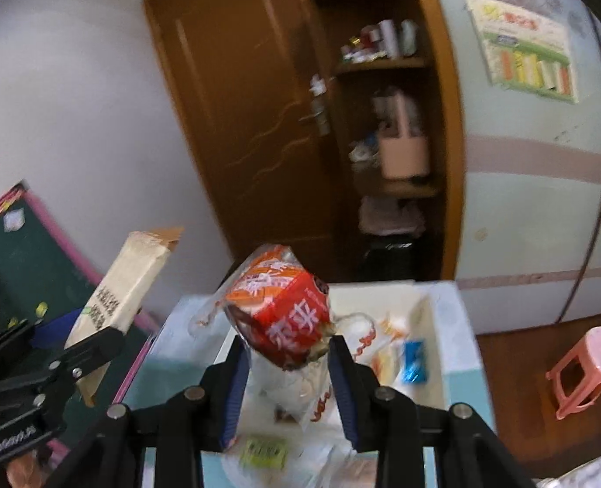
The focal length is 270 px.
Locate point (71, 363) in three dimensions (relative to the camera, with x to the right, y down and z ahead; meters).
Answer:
(-0.109, 0.053, 0.082)

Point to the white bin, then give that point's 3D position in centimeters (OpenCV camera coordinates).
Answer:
[435,365], at (17.4, 14.7, 28.0)

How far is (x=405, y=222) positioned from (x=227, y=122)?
1.04 m

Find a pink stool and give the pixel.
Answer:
(585, 373)

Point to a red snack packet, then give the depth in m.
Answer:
[281,317], 0.090 m

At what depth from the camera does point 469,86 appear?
1.700 ft

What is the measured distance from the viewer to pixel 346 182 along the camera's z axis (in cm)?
139.3

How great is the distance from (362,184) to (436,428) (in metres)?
0.91

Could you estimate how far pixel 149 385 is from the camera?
41.0cm

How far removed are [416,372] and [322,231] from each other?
4.226 ft

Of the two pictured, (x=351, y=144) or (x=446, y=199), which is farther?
(x=351, y=144)

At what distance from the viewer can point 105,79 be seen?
784mm

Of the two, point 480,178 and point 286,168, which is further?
point 286,168

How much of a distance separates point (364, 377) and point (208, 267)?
1.58 metres

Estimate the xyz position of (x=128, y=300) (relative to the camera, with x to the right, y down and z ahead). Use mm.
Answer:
(-93, 28, 121)

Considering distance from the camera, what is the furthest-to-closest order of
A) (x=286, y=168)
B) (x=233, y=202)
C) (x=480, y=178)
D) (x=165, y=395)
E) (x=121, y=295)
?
(x=233, y=202)
(x=286, y=168)
(x=480, y=178)
(x=165, y=395)
(x=121, y=295)

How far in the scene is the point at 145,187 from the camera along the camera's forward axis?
42.84 inches

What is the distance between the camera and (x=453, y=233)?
748 millimetres

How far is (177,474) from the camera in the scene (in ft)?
0.12

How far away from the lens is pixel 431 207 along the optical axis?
89.7 cm
